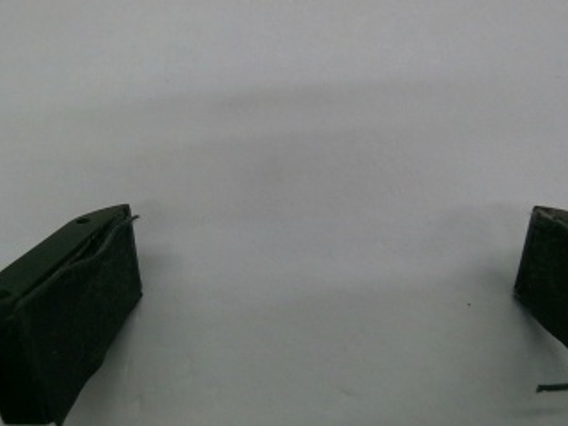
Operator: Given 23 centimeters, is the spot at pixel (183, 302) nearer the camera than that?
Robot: yes
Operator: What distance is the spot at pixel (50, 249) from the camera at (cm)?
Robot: Around 6.8 centimeters.
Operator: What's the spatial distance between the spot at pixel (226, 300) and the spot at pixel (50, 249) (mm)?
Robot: Estimated: 42 millimeters.
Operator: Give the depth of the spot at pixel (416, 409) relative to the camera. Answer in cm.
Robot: Looks like 8.5 centimeters.
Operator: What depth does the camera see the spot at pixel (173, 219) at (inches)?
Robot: 4.2 inches from the camera.
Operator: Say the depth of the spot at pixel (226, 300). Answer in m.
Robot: It's roughly 0.096 meters from the lens.
